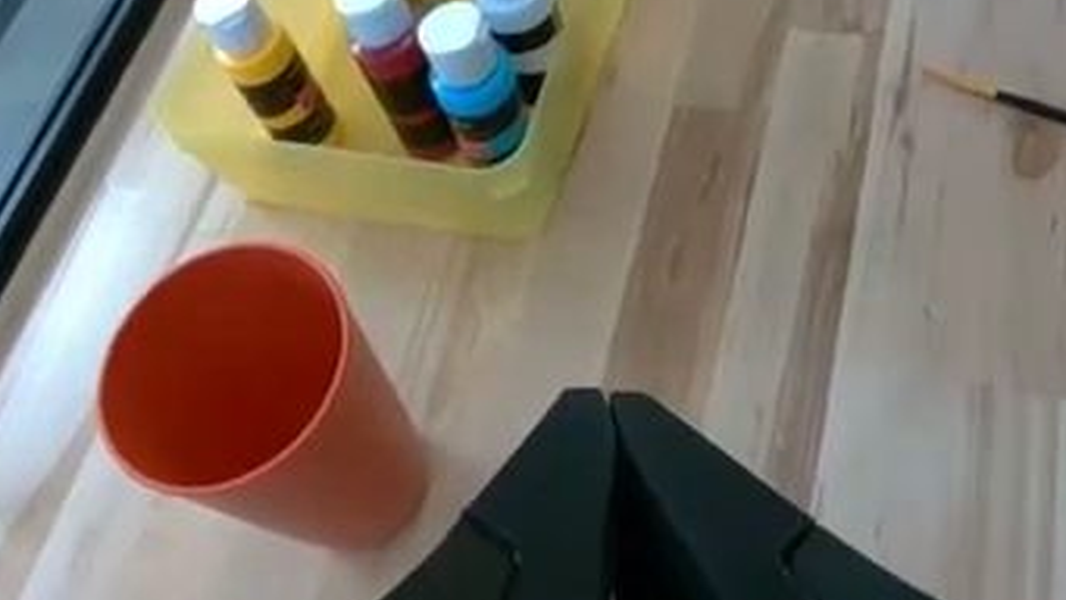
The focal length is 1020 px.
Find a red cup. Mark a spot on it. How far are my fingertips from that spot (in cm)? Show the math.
Where the fingertips would meet: at (597, 448), depth ≈ 11.0 cm
Red cup: at (251, 395), depth ≈ 37.3 cm
Forward = object depth - fingertip depth = 37.3 - 11.0 = 26.3 cm
Right of the fingertips ≈ -10.3 cm
Down from the fingertips ≈ 2.7 cm
Total distance = sqrt(forward^2 + right^2 + down^2) = sqrt(26.3^2 + (-10.3)^2 + 2.7^2) = 28.4 cm
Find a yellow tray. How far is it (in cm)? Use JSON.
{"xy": [545, 170], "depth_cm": 43.3}
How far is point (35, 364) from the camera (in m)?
0.492
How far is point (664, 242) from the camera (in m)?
0.436
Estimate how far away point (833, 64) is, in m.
0.460
